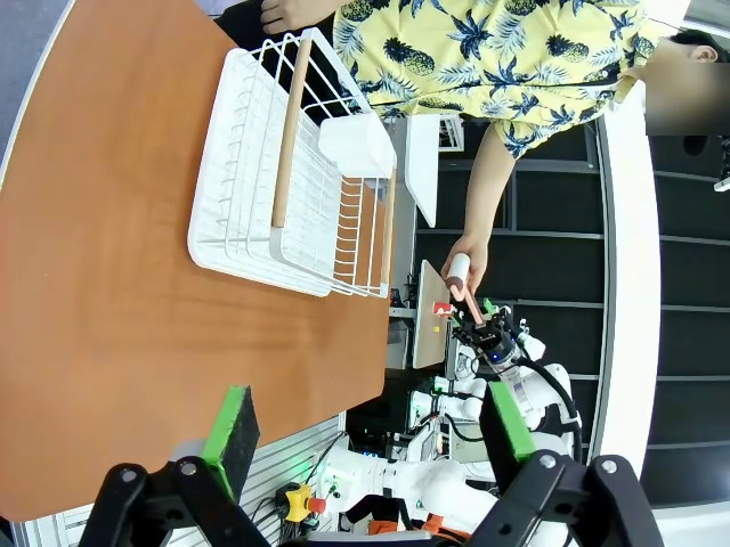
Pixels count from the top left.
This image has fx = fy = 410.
The distance between the lens and pixel (294, 177) is 703 mm.
Between pixel (552, 218) and the table at (114, 285), the nearer to the camera turns out to be the table at (114, 285).
The Euclidean distance from the table at (114, 285) to pixel (586, 335) measures 3156 mm.
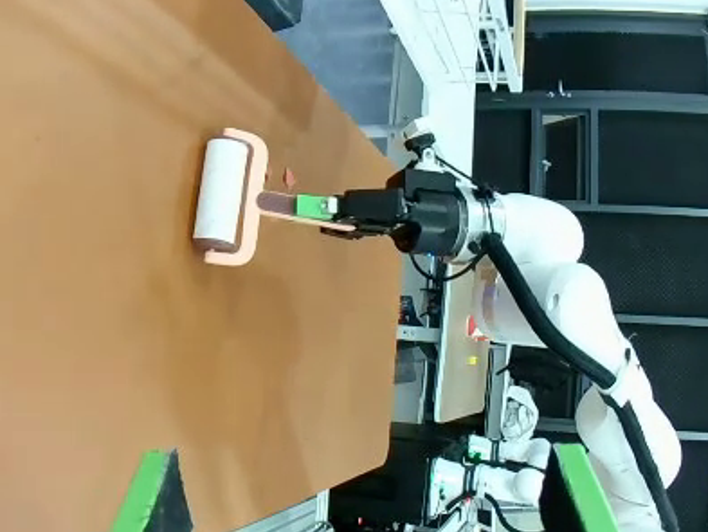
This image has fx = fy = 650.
The distance between the lens and pixel (588, 121) is 3199 mm.
Between pixel (94, 323) and the roller at (222, 195), the nearer to the camera turns out to be pixel (94, 323).
The Euclidean distance from pixel (689, 271) to the roller at (222, 195) measures 2920 mm.
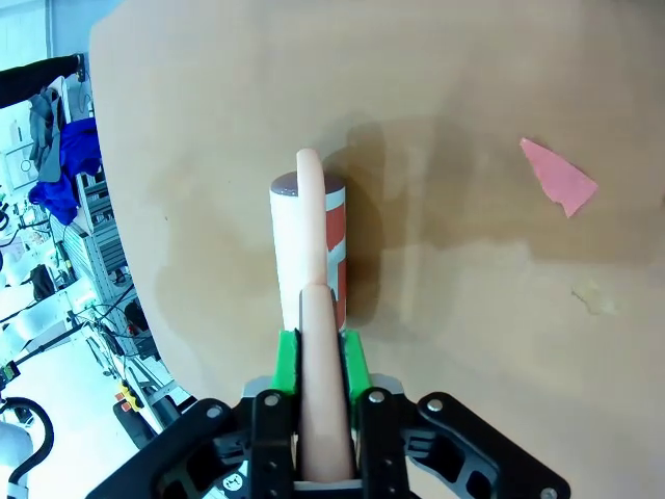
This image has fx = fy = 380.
The distance between the lens and the roller at (307, 244) is 167 mm.
Between pixel (499, 108) and pixel (150, 484), the nearer to the camera turns out to be pixel (150, 484).
The Euclidean distance from pixel (403, 425) to the roller at (307, 244) measures 91 mm.
